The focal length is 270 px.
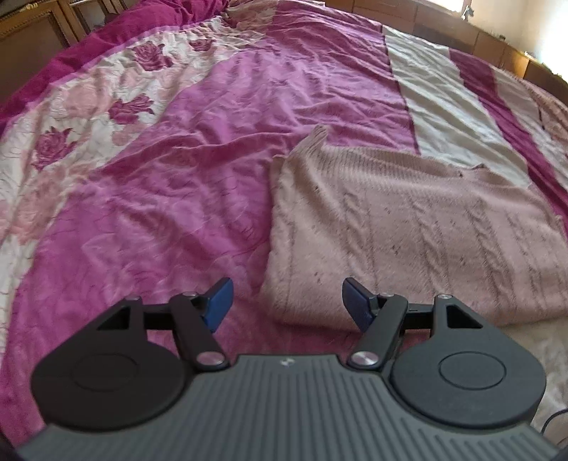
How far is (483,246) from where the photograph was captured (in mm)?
240

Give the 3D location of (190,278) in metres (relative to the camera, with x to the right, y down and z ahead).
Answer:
(-0.082, 0.052, 0.209)

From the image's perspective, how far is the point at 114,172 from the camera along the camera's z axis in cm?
28.6

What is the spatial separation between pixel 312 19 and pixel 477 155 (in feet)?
2.427

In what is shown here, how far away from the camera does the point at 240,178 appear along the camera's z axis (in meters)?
0.291

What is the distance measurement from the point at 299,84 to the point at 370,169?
26.9 centimetres

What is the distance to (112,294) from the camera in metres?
0.185

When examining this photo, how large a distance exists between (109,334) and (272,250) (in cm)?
14.7

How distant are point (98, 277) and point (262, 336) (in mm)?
159

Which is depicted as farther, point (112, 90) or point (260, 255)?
point (112, 90)

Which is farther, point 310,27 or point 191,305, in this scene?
point 310,27

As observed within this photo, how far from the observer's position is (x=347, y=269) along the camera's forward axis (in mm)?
210

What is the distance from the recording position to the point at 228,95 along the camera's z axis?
418 millimetres

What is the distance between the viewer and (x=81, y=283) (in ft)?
0.596

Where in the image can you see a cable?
[547, 421]

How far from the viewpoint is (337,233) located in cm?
23.9

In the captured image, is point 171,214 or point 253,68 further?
point 253,68

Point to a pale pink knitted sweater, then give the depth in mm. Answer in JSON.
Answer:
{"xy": [408, 227], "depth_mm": 248}

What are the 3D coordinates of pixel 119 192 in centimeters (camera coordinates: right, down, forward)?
(-20.1, -3.0, 26.8)
